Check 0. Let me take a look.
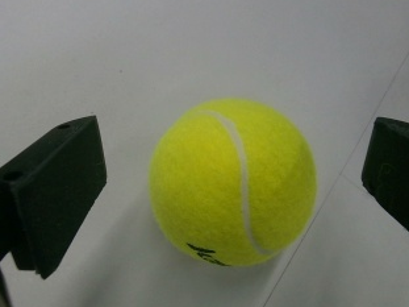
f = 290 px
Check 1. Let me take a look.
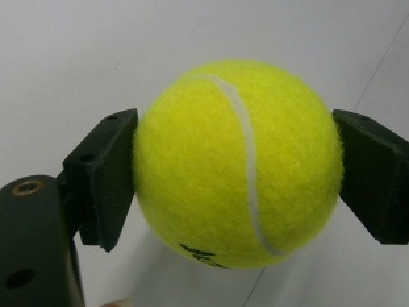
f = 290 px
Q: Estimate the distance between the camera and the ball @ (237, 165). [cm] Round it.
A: 8 cm
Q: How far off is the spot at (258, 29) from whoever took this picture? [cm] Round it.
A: 21 cm
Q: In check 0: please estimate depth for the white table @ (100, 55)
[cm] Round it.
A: 17 cm
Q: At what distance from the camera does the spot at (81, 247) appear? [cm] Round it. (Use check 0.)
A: 13 cm
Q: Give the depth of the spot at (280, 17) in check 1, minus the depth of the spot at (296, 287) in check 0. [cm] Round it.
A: 8 cm
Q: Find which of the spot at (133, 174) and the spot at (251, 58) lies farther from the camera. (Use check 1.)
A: the spot at (251, 58)
